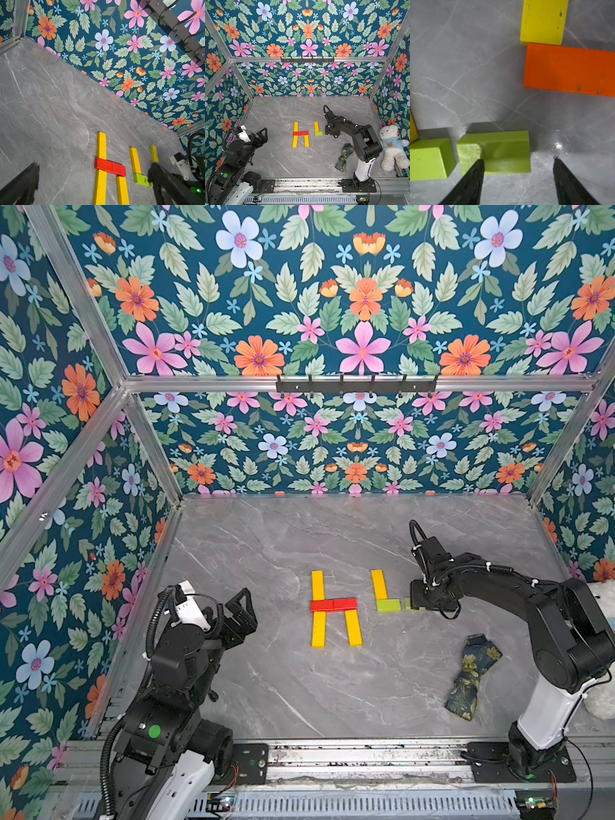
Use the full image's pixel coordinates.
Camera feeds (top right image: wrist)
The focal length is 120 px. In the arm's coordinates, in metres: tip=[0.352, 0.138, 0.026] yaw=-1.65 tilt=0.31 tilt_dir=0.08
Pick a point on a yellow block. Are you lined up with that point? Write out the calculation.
Yellow block: at (543, 21)
Spot straight below the gripper: (514, 166)
Offset right in the picture ~ 0.019 m
Offset up in the picture ~ 0.103 m
Picture right, in the arm's axes = (cos(yaw), sin(yaw)) = (cos(-1.65), sin(-1.65)) = (-0.079, -0.997)
Picture up, in the arm's axes = (-sin(yaw), cos(yaw)) = (0.997, -0.079)
Move = offset right * picture right + offset up * picture up = 0.019 * (-0.079, -0.997) + 0.103 * (0.997, -0.079) = (0.101, -0.027) m
Target = tip + move = (0.352, 0.138) + (0.101, -0.027) = (0.453, 0.111) m
Distance to move = sqrt(0.101**2 + (-0.027)**2) = 0.105 m
Lined up (within 0.02 m)? 0.105 >= 0.02, so no
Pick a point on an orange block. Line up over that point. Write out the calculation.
Orange block: at (589, 71)
Spot straight below the gripper: (514, 166)
Offset right in the picture ~ 0.052 m
Offset up in the picture ~ 0.072 m
Picture right, in the arm's axes = (cos(yaw), sin(yaw)) = (cos(-1.65), sin(-1.65)) = (-0.079, -0.997)
Picture up, in the arm's axes = (-sin(yaw), cos(yaw)) = (0.997, -0.079)
Move = offset right * picture right + offset up * picture up = 0.052 * (-0.079, -0.997) + 0.072 * (0.997, -0.079) = (0.068, -0.058) m
Target = tip + move = (0.352, 0.138) + (0.068, -0.058) = (0.420, 0.080) m
Distance to move = sqrt(0.068**2 + (-0.058)**2) = 0.089 m
Lined up to begin with (within 0.02 m)? 0.089 >= 0.02, so no
